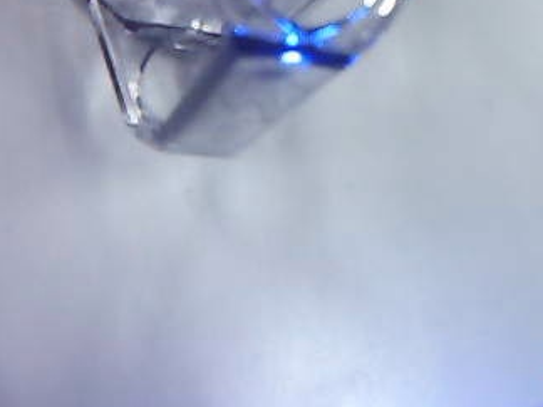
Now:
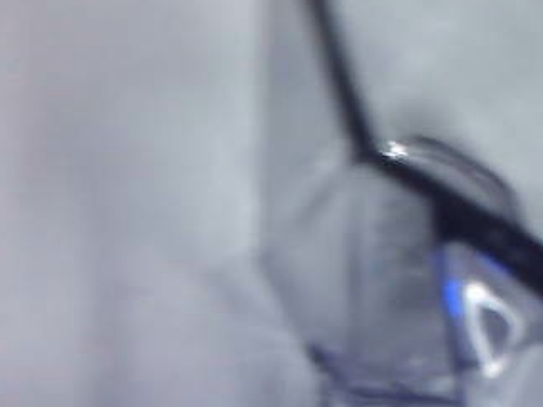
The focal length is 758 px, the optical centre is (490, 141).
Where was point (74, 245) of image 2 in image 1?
out of view
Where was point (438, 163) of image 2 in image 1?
out of view
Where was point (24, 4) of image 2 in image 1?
out of view
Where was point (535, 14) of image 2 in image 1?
out of view
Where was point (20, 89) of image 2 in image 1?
out of view
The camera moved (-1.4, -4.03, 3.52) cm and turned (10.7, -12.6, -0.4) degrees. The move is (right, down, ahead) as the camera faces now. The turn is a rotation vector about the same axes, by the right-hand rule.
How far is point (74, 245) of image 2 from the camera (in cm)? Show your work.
Same point in image 1: out of view, so can't triangulate
Depth by eye ≈ 15.6 cm
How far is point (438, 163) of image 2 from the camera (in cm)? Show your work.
Same point in image 1: out of view, so can't triangulate
Depth by eye ≈ 19.1 cm
